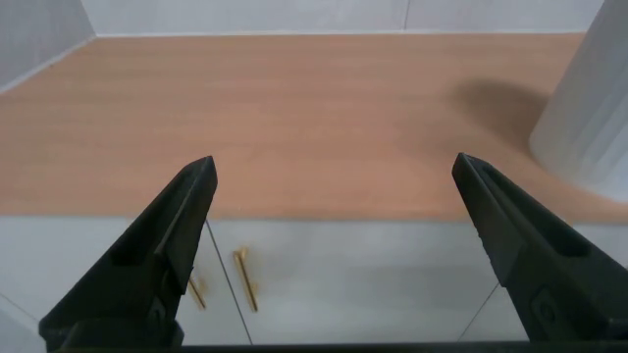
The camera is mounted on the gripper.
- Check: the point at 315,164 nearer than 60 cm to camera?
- Yes
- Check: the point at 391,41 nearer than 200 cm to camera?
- Yes
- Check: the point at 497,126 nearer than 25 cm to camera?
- No
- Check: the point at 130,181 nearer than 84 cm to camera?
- Yes
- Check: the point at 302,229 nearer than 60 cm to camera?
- Yes
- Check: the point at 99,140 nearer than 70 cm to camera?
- Yes
